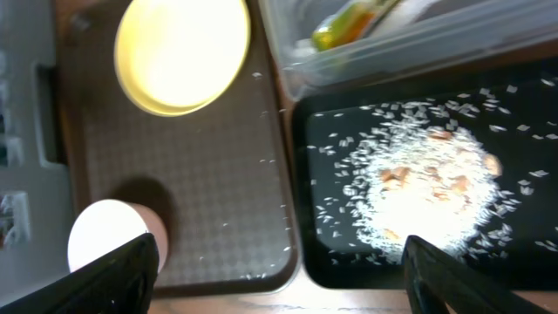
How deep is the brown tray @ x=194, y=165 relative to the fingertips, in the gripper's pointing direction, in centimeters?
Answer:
24.3 centimeters in the pointing direction.
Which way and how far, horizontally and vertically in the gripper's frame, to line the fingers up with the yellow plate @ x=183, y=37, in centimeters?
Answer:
Move 12.2 centimeters to the left and 5.9 centimeters up.
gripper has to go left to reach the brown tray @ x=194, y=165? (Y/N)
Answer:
Y
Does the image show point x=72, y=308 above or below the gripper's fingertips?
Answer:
In the image, point x=72, y=308 is below the gripper's fingertips.
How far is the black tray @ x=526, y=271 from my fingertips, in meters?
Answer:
It's 0.287 meters.
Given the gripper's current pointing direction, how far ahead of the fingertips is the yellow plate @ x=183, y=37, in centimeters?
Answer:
Looks like 32.1 centimeters.
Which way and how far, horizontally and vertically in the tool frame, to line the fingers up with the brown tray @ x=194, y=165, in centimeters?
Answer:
The alignment correction needed for the brown tray @ x=194, y=165 in the gripper frame is 10.3 centimeters to the left and 8.6 centimeters down.
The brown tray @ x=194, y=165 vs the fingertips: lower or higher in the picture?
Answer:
In the picture, the brown tray @ x=194, y=165 appears higher than the fingertips.
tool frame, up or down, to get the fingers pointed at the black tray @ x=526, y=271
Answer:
In the gripper frame, pointing straight at the black tray @ x=526, y=271 requires the gripper to move down.
